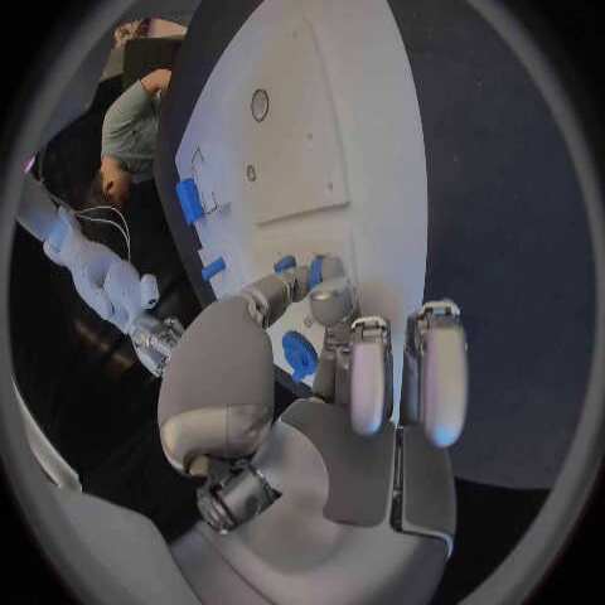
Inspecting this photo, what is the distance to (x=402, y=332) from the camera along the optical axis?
12.9cm

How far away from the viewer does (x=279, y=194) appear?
13.3 cm

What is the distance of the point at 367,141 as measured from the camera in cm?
8.3

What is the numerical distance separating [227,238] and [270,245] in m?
0.094

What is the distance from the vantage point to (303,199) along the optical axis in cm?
12.2

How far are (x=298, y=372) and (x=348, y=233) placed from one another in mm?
173

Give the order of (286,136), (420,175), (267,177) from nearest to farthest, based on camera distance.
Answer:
1. (420,175)
2. (286,136)
3. (267,177)

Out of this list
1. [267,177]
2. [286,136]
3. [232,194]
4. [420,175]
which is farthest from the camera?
[232,194]

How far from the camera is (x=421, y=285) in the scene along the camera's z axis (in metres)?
0.103

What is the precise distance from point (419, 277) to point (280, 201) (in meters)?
0.119

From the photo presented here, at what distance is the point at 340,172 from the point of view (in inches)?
3.85

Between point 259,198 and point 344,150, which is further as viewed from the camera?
point 259,198

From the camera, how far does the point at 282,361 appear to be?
0.301 meters

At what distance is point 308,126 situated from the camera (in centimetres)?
9.3

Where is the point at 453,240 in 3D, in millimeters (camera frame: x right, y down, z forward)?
(92, -31, 79)

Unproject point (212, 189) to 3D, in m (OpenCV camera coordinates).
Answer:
(-0.108, -0.106, 0.169)

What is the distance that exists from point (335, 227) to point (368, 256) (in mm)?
30

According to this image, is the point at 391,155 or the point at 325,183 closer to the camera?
the point at 391,155

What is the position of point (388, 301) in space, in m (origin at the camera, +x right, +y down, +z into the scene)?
(0.067, 0.000, 0.126)

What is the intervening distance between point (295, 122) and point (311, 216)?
0.196 ft

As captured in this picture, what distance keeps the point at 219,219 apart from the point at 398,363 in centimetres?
26.8

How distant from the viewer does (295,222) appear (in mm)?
145
